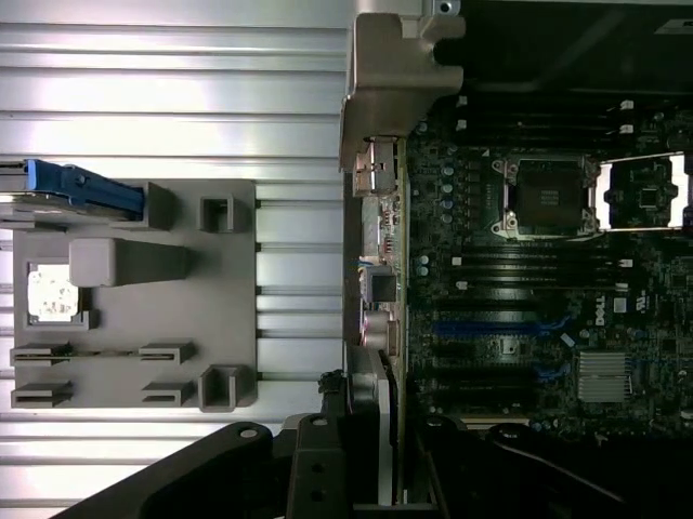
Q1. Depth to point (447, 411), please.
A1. roughly 38 cm

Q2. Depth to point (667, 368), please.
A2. roughly 38 cm

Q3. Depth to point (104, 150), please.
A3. roughly 39 cm

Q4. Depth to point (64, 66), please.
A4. roughly 39 cm

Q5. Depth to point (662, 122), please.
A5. roughly 38 cm

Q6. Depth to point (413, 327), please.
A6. roughly 38 cm

